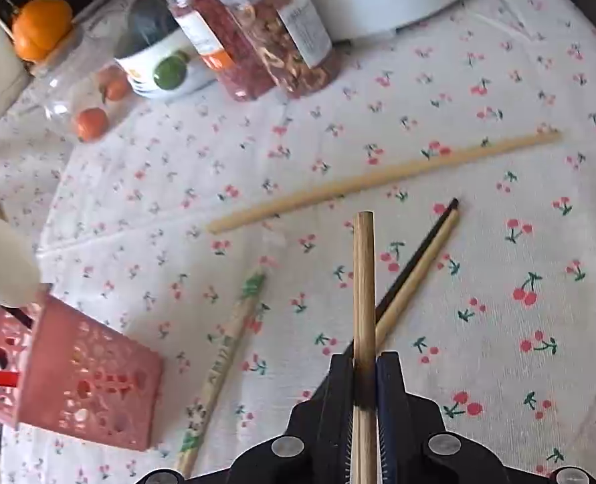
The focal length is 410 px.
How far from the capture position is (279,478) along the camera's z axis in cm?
7.0

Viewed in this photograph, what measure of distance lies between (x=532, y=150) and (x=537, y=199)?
0.119 feet

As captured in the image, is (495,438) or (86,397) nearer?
(495,438)

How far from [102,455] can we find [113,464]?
13mm

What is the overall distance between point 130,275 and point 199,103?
182 mm

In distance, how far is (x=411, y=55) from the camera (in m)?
0.297

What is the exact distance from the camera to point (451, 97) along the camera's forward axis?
10.16 inches

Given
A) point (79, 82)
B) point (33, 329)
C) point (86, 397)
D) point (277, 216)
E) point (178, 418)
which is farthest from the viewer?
point (79, 82)

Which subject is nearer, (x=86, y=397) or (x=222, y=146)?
(x=86, y=397)

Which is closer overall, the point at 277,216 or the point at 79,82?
the point at 277,216

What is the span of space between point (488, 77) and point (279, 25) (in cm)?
15.3

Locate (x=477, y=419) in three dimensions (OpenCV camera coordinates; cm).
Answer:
(7.8, 8.0, 15.9)

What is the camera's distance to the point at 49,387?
0.174m

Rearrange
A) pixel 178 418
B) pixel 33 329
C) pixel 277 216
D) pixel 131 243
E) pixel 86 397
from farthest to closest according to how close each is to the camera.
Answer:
1. pixel 131 243
2. pixel 277 216
3. pixel 178 418
4. pixel 86 397
5. pixel 33 329

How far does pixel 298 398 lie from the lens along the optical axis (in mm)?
203

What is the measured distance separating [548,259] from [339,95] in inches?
7.88

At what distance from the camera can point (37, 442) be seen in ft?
0.907

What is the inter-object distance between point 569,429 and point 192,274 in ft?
0.802

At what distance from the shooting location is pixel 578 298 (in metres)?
0.162

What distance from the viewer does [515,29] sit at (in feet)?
0.875

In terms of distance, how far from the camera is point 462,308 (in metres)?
0.188

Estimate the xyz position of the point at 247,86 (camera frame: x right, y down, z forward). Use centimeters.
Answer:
(-4.8, -13.5, 34.2)

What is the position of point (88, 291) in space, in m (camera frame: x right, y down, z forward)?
(-0.184, 0.040, 0.326)
